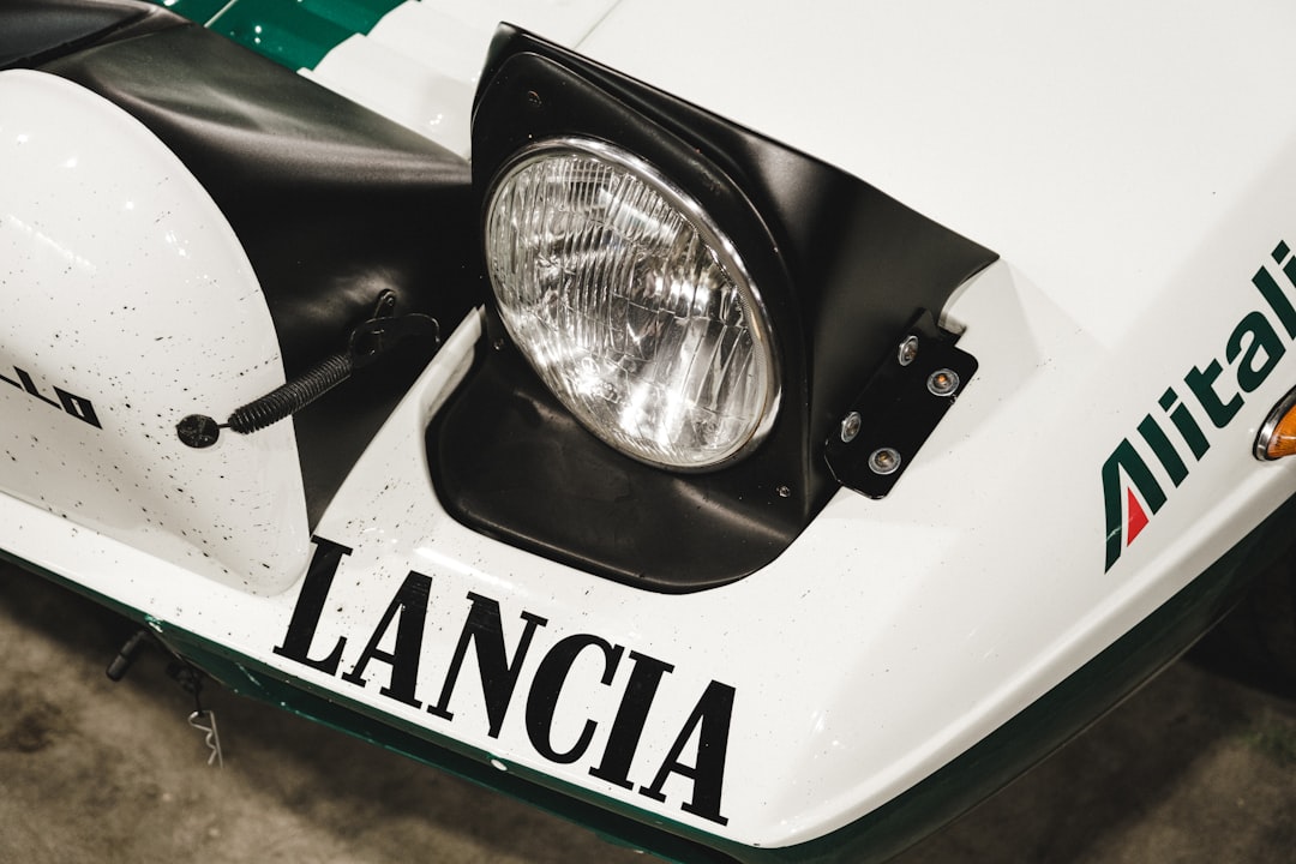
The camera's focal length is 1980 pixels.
What is the length of the chrome light rim at its widest or tallest, whichever is longer? (Unit: millimeters) Format: JSON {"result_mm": 161}
Does the width of the black headlight surround exceed 370 mm? Format: JSON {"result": false}
Give the depth of the chrome light rim relative to the camera. (Unit: millimeters) Format: JSON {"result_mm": 861}
Need the round headlight lens's length. (Unit: millimeters) Format: JSON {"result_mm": 170}
